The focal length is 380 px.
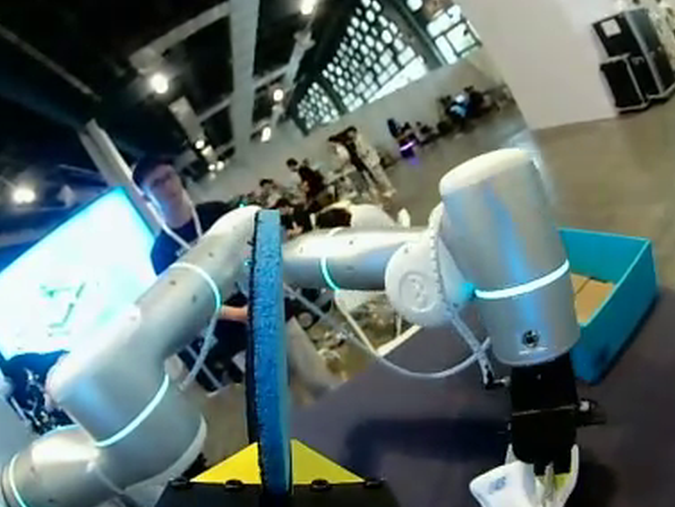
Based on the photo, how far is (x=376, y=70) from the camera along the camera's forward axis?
7.076 metres

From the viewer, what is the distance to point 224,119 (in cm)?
695.1

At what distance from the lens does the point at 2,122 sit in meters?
3.444

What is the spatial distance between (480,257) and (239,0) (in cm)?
626.1

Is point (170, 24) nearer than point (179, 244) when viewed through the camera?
No

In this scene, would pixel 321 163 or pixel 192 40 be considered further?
pixel 321 163

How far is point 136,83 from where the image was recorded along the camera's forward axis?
5087mm

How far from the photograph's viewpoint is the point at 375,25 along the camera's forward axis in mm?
6626

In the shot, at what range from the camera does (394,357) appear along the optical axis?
104.9cm

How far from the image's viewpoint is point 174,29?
4.626 metres

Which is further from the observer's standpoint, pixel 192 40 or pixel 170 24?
pixel 192 40

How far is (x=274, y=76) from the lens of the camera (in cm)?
707.2

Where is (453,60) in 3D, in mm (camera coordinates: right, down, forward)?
(2417, -3878, 6592)

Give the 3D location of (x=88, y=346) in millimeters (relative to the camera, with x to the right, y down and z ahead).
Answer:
(-271, 97, 338)

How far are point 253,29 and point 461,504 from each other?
694.7 cm

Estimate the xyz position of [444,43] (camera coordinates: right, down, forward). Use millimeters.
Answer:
(2244, -4172, 6462)

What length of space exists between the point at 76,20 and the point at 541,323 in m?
5.344

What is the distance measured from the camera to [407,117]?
24.168 feet

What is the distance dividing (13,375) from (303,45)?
7506 mm

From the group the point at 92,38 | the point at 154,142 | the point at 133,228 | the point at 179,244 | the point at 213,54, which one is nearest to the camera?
the point at 179,244

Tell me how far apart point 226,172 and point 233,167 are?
0.173 meters

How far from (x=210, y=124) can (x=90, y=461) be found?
7489 millimetres

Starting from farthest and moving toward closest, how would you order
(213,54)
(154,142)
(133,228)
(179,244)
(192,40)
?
(154,142), (213,54), (192,40), (133,228), (179,244)
